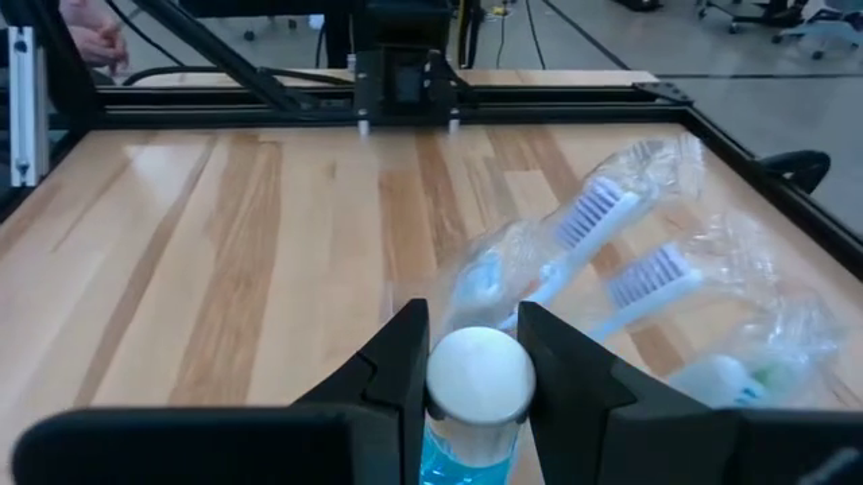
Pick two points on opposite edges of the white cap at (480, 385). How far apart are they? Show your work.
Physical size ≈ 1.9 cm
Edge pixels: (480, 328), (480, 423)
Apparent size = 423 − 328 = 95 px
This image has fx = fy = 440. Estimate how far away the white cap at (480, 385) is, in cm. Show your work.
Distance = focal length × physical size / apparent size = 440 × 1.9 / 95 = 8.8 cm
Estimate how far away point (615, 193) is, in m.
0.132
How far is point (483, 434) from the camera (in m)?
0.083
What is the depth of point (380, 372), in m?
0.069
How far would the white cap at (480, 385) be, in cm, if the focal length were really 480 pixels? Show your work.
Distance = focal length × physical size / apparent size = 480 × 1.9 / 95 = 9.6 cm
